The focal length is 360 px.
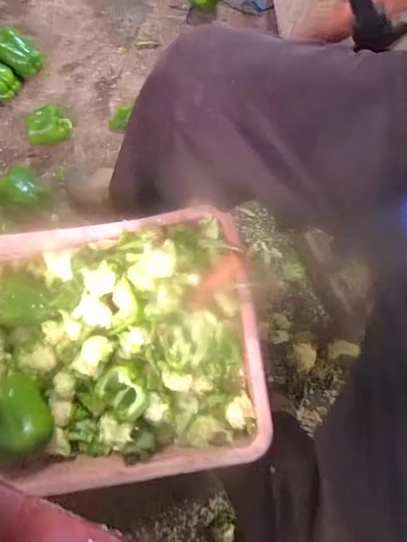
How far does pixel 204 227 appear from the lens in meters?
0.544

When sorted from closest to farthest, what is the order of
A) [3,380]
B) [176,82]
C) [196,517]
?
[176,82], [3,380], [196,517]

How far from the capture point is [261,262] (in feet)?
2.688

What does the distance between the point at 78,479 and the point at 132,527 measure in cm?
30.8

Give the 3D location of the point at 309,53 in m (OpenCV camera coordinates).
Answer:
(0.101, -0.213, 0.336)

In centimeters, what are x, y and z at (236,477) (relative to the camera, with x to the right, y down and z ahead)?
(3.8, 25.7, 50.1)

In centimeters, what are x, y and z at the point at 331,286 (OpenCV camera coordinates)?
(27.2, 2.4, 82.0)

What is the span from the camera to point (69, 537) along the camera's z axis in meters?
0.399

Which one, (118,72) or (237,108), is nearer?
(237,108)

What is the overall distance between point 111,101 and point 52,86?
0.158 meters

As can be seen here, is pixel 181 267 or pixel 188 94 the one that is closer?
pixel 188 94

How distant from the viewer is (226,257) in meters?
0.530

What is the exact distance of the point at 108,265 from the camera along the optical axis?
51.9cm

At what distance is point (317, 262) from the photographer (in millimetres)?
829

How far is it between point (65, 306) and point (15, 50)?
0.660 metres

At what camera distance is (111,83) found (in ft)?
2.823

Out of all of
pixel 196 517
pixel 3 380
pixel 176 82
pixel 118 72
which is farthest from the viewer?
pixel 118 72

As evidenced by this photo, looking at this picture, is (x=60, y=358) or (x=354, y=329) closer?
(x=60, y=358)

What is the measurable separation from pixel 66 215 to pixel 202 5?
25.85 inches

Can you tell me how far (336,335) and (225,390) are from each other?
35.8cm

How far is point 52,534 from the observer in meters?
0.398

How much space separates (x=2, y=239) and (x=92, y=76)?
0.578 m

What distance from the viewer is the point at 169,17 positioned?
0.909m
